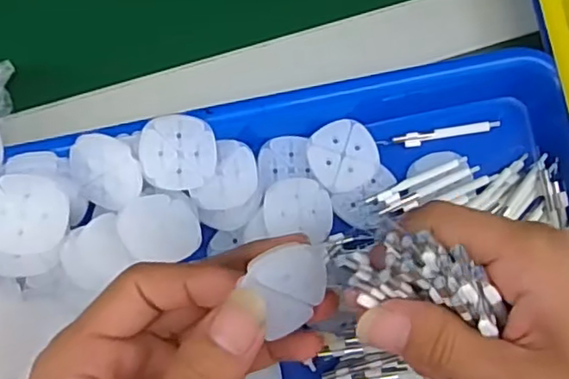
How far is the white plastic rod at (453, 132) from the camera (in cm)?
33.1
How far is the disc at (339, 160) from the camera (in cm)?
31.7
